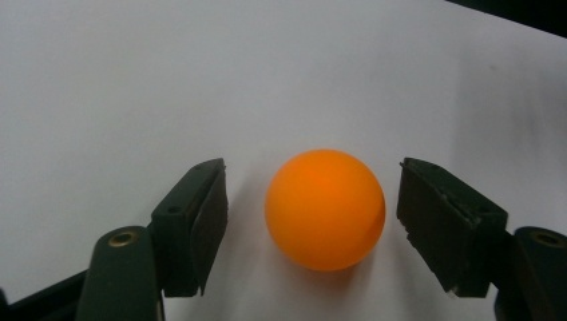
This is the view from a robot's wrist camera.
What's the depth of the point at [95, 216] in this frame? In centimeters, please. Approximately 11.0 cm.
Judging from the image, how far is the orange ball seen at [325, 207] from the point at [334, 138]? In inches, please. I get 2.8 in.
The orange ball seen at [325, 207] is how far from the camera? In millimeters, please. I'd estimate 82 mm.
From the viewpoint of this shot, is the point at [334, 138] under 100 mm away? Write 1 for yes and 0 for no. 0
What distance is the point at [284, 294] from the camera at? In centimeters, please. I'd say 10.1 cm.
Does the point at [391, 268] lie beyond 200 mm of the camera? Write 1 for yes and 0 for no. 0
